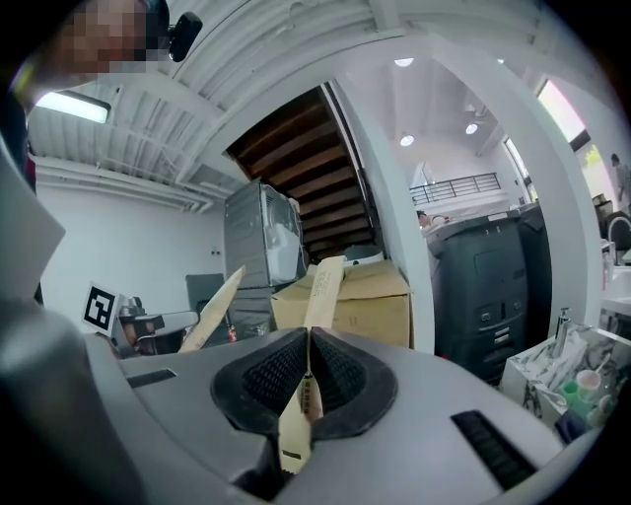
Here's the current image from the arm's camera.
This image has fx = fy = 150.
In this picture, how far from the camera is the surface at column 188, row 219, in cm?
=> 200 cm.
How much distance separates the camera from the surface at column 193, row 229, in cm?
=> 206 cm.
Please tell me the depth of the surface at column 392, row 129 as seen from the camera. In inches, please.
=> 146 in.
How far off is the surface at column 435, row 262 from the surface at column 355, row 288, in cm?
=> 57 cm.
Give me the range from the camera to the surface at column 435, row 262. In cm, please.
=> 70 cm.
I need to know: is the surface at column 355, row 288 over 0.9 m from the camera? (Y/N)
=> N.
